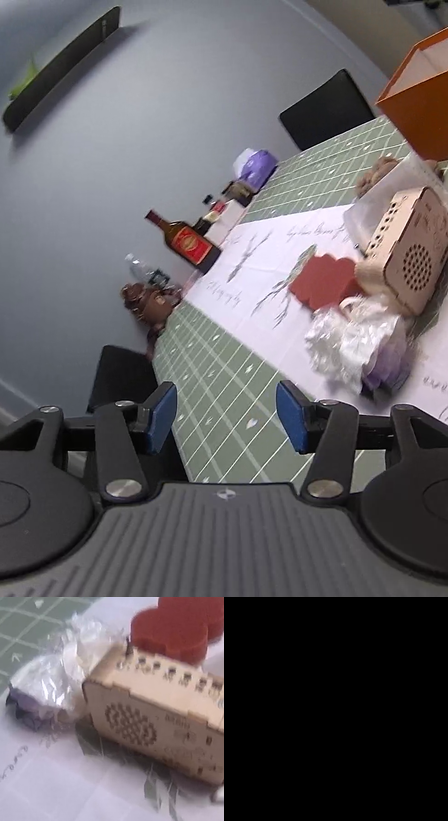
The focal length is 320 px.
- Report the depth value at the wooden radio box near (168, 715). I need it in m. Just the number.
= 0.195
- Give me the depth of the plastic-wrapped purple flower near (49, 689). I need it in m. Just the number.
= 0.249
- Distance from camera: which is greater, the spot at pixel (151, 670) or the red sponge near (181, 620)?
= red sponge near (181, 620)
